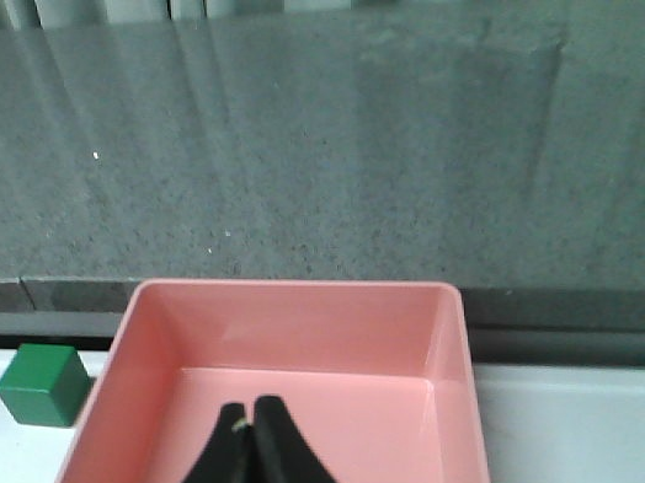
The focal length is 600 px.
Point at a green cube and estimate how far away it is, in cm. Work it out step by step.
Location: (44, 386)
Edge pixels: (40, 424), (46, 344)
Span in the image = sqrt((46 - 40)^2 + (424 - 344)^2) = 80 px
Real span ≈ 6.5 cm
Distance = focal length * real span / span in the image = 600 * 6.5 / 80 = 48.8 cm
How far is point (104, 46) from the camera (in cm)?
91.7
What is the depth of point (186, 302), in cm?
47.6
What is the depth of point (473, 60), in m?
0.735
